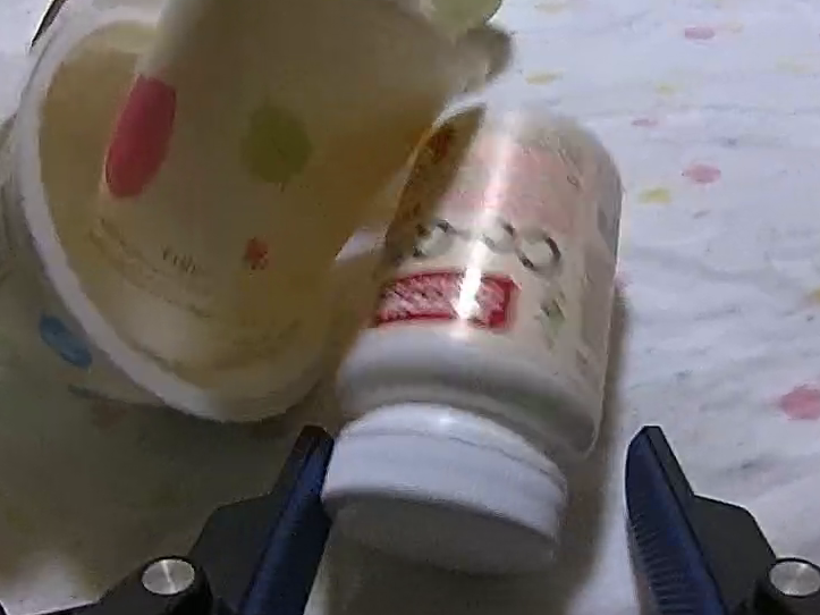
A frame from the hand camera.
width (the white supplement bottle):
3.9cm
